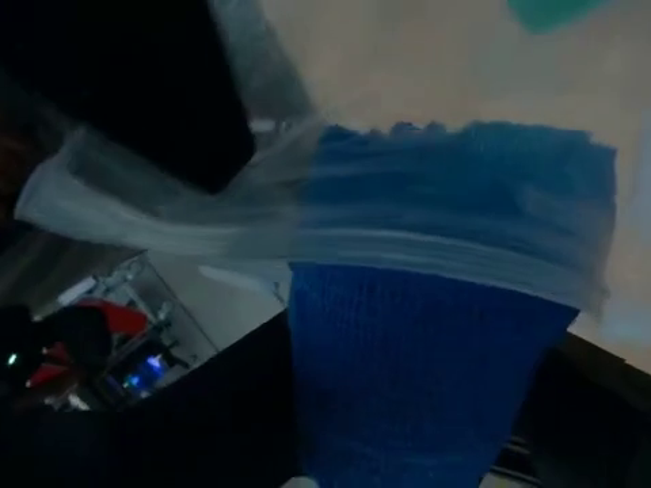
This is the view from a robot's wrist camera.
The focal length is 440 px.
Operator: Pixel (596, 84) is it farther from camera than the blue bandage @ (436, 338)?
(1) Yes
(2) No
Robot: (1) Yes
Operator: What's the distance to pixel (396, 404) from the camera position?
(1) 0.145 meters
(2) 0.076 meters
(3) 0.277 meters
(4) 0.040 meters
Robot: (2) 0.076 meters
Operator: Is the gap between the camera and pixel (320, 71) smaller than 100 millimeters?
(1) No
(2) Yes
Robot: (1) No
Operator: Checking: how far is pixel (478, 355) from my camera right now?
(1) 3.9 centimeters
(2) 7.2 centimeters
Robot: (2) 7.2 centimeters
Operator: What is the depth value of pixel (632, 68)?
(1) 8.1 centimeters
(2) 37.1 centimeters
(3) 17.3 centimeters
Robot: (3) 17.3 centimeters
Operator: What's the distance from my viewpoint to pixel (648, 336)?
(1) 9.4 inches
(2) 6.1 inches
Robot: (1) 9.4 inches
